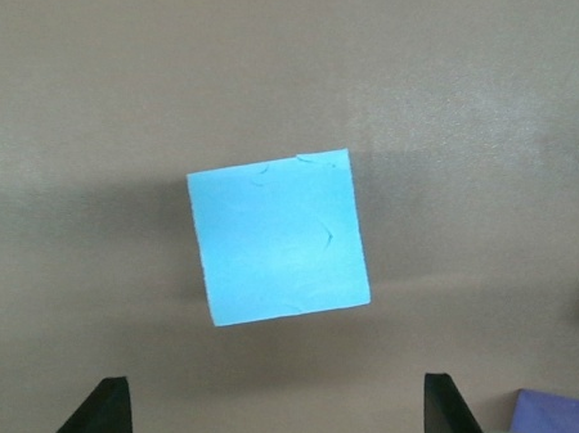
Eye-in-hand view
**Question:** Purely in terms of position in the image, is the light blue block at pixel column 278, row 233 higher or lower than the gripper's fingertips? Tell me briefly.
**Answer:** In the image, the light blue block at pixel column 278, row 233 appears higher than the gripper's fingertips.

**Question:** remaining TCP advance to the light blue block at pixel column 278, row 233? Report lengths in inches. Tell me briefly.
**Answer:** Estimated 1.2 inches.

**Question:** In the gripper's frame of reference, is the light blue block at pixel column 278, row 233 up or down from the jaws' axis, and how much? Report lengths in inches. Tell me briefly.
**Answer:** Roughly 1.8 inches up.

